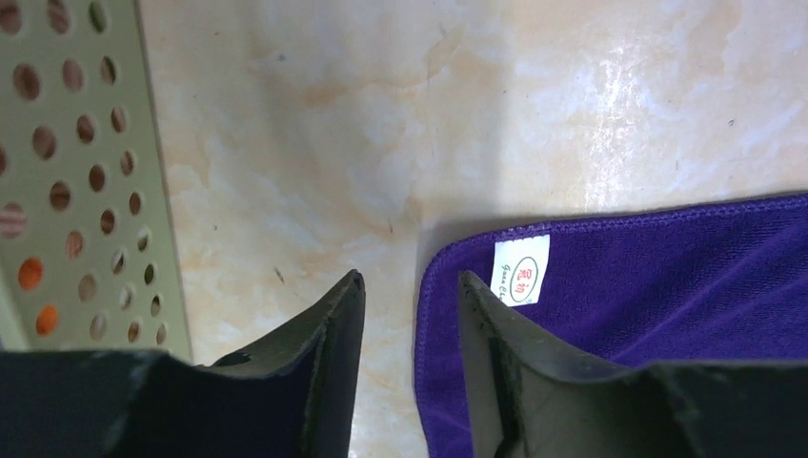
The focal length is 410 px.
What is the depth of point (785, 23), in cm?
13.9
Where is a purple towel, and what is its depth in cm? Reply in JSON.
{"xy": [675, 285], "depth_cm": 18.3}
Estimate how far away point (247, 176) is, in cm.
16.5
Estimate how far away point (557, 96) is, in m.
0.150
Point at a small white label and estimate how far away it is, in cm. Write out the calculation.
Position in the image: (520, 255)
Opposite edges: (494, 266), (545, 272)
Size in pixels = sqrt((545 - 494)**2 + (272 - 266)**2) = 51 px
Actual size ~ 2.3 cm
Depth = focal length * actual size / size in pixels = 410 * 2.3 / 51 = 18.5 cm
